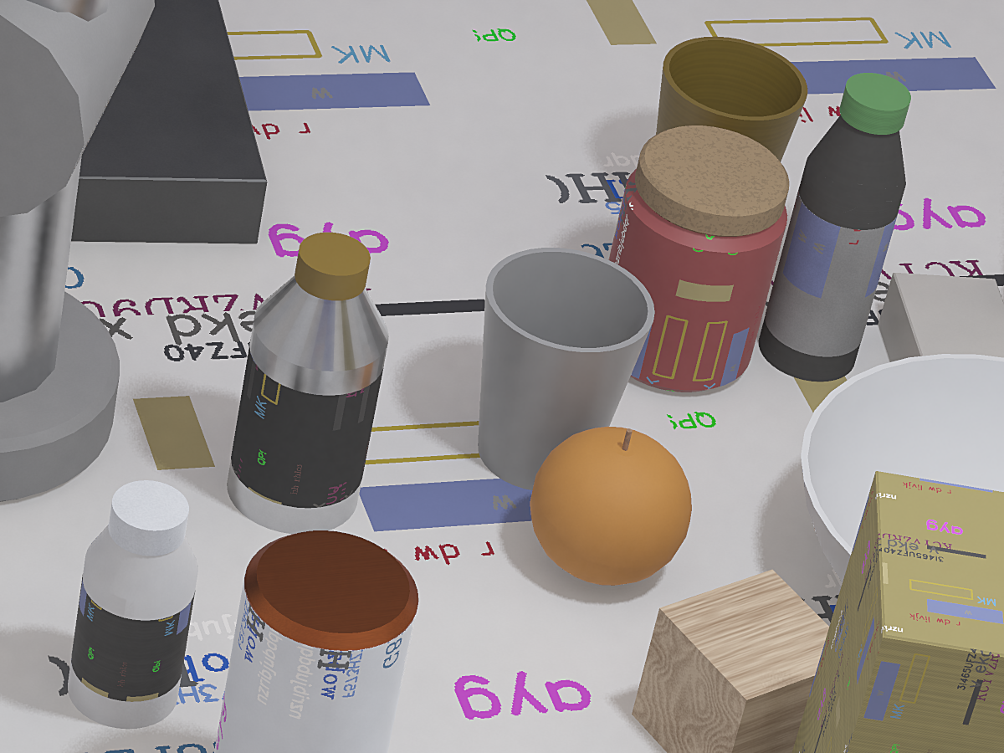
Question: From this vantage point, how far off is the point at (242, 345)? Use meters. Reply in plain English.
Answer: It's roughly 1.74 m from the lens.

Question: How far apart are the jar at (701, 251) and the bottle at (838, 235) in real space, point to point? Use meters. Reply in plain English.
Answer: Roughly 0.07 m.

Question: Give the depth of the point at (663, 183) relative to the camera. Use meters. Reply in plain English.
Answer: Around 1.71 m.

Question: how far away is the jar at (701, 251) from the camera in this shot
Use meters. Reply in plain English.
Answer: About 1.72 m from the camera.

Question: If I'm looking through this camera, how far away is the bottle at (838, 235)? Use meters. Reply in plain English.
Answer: Around 1.74 m.

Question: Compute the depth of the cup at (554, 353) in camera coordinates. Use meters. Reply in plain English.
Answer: It's roughly 1.64 m from the lens.

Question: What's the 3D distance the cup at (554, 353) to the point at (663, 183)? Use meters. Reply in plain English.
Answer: Around 0.12 m.

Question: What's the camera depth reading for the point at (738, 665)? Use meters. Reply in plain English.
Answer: About 1.54 m from the camera.

